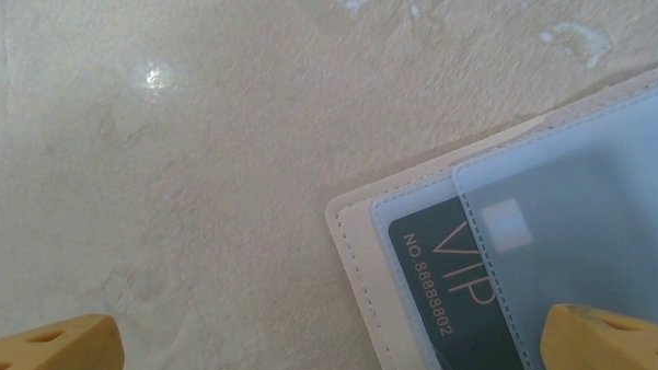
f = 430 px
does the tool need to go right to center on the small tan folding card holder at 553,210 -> Yes.
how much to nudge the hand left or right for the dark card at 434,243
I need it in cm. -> Right 2.7 centimeters.
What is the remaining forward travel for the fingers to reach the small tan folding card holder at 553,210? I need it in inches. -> 0.7 inches.
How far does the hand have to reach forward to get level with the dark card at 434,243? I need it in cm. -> 2.2 centimeters.
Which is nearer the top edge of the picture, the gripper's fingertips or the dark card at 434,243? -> The dark card at 434,243.
